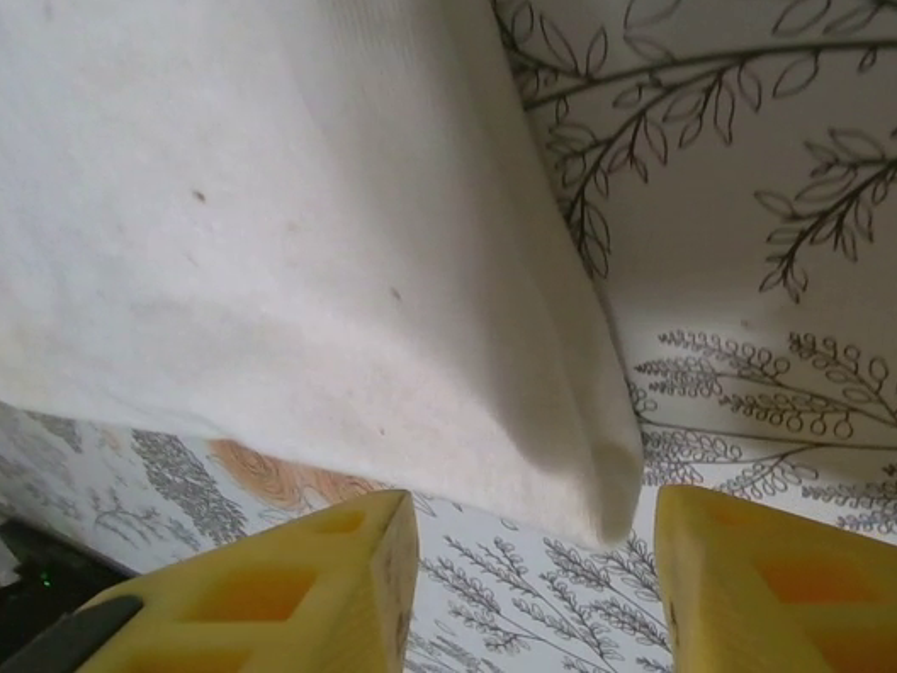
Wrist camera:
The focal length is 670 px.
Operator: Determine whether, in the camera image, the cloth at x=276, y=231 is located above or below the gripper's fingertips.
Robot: Above
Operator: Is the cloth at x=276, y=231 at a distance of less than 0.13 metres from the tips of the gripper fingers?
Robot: Yes
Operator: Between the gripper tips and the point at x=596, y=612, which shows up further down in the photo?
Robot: The point at x=596, y=612
